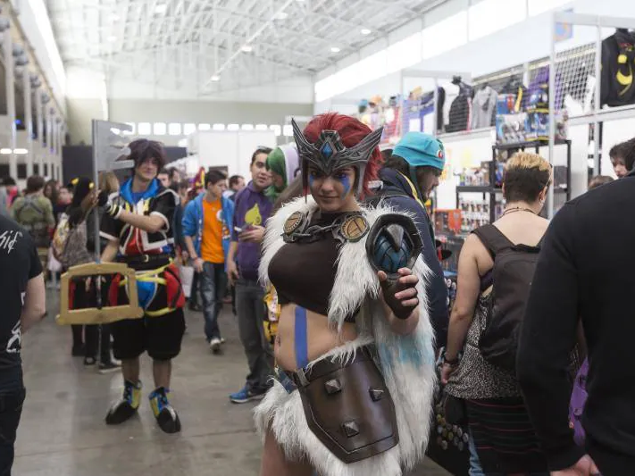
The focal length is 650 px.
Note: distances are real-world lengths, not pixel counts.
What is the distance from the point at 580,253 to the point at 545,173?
120cm

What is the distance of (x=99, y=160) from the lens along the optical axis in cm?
400

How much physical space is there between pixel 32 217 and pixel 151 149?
212 inches

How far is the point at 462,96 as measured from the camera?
631 cm

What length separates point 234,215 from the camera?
4.52 metres

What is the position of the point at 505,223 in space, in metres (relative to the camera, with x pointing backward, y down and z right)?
(-2.29, -0.05, 0.66)

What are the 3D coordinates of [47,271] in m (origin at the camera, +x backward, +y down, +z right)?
(-9.62, 0.49, -4.00)

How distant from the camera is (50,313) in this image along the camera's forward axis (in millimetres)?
7978

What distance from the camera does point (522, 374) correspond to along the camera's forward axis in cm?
131

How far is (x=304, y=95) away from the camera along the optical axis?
29.7m

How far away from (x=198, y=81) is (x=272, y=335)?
26669mm

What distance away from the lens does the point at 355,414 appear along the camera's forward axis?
5.79 ft

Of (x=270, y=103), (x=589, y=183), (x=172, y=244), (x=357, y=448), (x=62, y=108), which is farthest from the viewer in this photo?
(x=270, y=103)

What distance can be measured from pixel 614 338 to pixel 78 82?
28.4 meters

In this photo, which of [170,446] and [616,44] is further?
[616,44]

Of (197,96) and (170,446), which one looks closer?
(170,446)

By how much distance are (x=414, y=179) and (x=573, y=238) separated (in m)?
1.53

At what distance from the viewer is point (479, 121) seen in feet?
20.1

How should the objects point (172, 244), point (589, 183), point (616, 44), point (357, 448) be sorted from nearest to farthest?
1. point (357, 448)
2. point (172, 244)
3. point (589, 183)
4. point (616, 44)

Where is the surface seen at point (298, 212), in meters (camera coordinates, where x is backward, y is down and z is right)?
(-1.98, -0.08, -0.06)

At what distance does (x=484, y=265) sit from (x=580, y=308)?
3.22 feet

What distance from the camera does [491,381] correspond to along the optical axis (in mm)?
2177
